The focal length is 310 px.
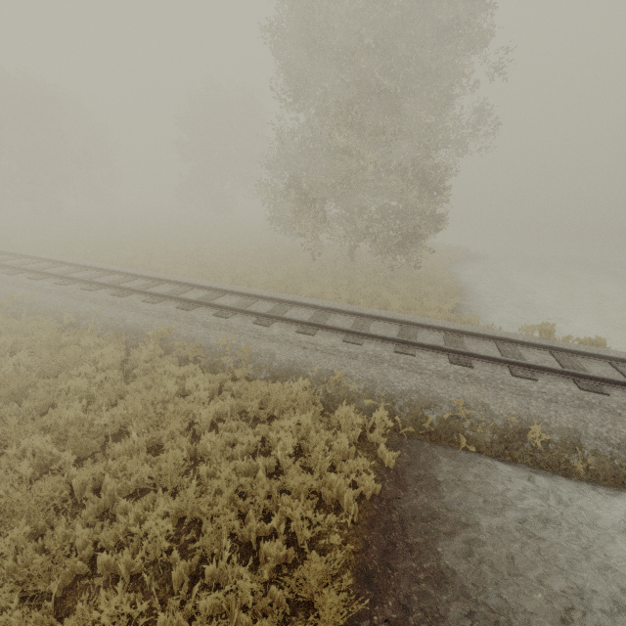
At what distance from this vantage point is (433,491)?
5250 millimetres

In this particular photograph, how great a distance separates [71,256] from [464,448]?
70.2ft

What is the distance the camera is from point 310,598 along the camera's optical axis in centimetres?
363

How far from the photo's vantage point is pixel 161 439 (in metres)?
5.68

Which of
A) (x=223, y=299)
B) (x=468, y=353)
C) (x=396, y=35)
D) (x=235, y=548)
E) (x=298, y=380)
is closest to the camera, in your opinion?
(x=235, y=548)

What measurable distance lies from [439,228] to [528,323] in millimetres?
6384

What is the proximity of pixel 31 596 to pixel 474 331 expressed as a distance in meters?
11.2

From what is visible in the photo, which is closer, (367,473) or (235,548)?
(235,548)

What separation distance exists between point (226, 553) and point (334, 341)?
5.59 meters

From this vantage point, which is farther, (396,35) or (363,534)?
(396,35)

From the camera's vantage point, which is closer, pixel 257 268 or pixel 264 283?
pixel 264 283

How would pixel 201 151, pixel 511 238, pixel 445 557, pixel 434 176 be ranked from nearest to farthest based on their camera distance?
1. pixel 445 557
2. pixel 434 176
3. pixel 201 151
4. pixel 511 238

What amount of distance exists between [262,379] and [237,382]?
69cm

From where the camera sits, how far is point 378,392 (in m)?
7.02

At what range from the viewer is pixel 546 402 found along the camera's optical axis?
688 centimetres

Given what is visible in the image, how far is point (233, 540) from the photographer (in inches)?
168

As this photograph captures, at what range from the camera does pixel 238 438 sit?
5.73m

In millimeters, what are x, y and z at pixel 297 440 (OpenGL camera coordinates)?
(-287, -2415, -5922)

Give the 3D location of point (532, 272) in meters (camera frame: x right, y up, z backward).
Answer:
(17.41, 3.22, -24.81)

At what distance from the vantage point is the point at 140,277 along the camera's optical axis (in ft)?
42.4

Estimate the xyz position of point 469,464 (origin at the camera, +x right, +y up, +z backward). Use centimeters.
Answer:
(295, -284, -589)

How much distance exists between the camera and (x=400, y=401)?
6.83 meters
